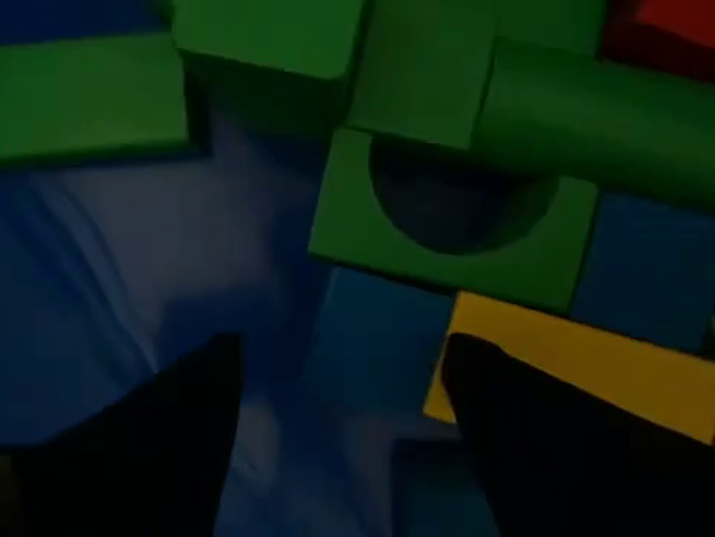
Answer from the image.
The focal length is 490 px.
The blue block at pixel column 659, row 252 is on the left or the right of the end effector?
right
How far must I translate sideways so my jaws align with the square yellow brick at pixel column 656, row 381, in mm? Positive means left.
-65
